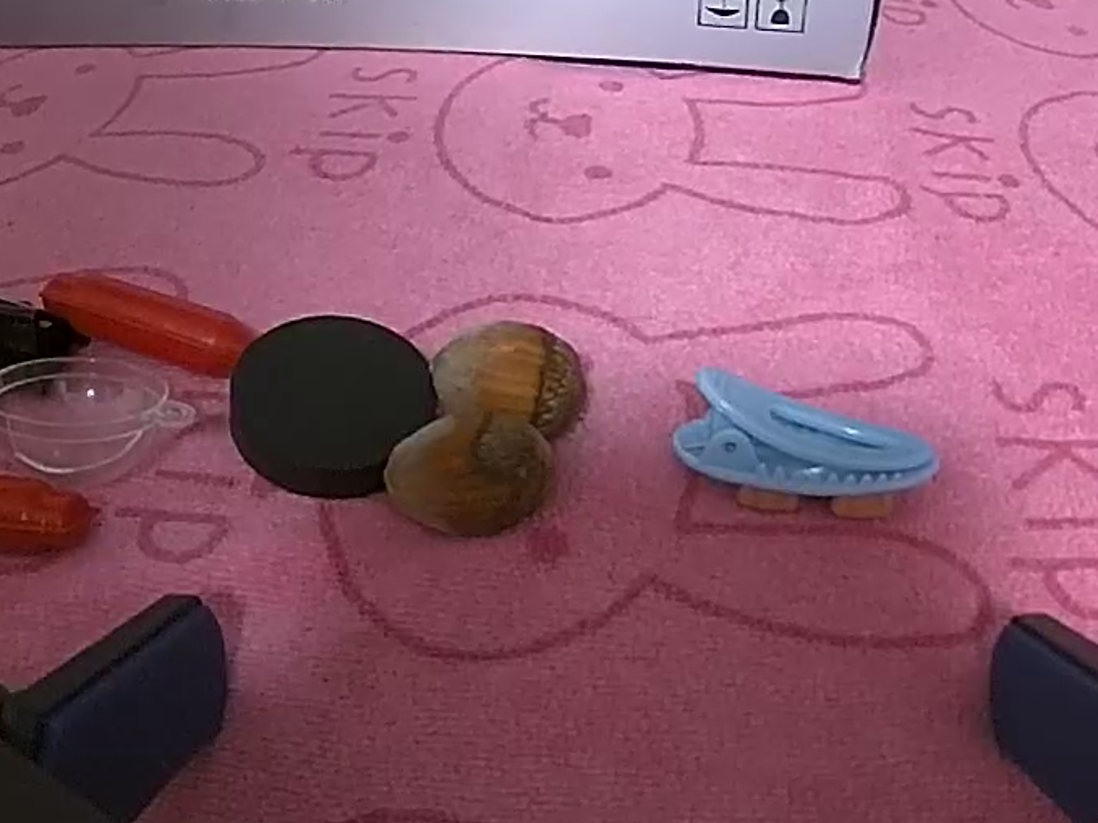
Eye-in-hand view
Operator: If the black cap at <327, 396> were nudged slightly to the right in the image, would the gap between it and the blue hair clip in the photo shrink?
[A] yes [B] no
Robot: A
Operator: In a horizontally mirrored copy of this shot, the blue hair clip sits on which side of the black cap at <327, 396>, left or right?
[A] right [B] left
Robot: B
